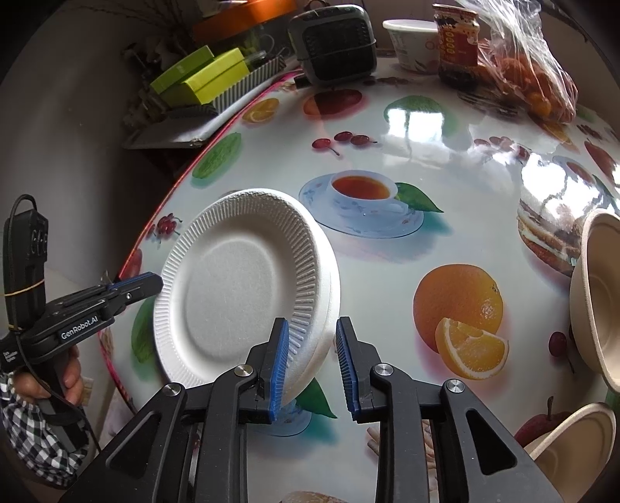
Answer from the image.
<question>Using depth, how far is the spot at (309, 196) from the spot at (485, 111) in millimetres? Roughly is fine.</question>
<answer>258 mm.</answer>
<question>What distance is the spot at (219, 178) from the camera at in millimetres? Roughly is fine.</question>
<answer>268 mm.</answer>
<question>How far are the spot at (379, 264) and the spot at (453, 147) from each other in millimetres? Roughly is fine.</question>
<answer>148 mm.</answer>
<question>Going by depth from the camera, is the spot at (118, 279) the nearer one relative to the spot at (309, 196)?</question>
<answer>No.</answer>
